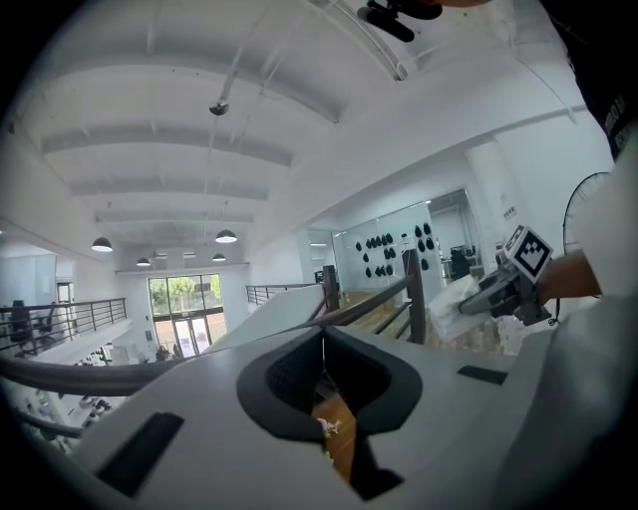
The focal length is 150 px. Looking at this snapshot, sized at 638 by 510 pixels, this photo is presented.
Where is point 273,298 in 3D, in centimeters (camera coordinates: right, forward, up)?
(-60.9, 188.3, -58.2)

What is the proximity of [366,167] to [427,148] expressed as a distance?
75.9cm

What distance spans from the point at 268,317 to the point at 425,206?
356.0 centimetres

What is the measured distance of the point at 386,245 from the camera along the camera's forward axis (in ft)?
11.403

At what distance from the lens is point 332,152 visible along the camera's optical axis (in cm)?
214.4

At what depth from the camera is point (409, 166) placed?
4.466ft

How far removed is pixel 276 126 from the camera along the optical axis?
2085 mm

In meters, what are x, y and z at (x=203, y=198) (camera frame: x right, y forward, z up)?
(-3.122, 3.327, 1.490)

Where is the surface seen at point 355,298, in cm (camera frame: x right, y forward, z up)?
(90.5, 373.5, -114.4)

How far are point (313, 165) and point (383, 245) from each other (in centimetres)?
241.2

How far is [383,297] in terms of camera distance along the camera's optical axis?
847 millimetres

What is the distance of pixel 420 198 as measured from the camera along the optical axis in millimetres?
2712

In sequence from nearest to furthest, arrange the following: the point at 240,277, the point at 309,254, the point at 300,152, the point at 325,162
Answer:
the point at 325,162 < the point at 300,152 < the point at 309,254 < the point at 240,277

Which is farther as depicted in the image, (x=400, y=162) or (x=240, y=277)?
(x=240, y=277)

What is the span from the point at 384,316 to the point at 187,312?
24.601 ft

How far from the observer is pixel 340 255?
14.063 ft

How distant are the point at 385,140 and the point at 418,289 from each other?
1.749 meters

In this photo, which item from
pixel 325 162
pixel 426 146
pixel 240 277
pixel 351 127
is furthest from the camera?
pixel 240 277

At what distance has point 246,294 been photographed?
638.8cm

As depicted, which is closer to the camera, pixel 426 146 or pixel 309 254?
pixel 426 146

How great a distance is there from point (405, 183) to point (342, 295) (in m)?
3.082

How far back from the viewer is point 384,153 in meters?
1.527

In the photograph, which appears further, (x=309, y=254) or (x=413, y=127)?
(x=309, y=254)
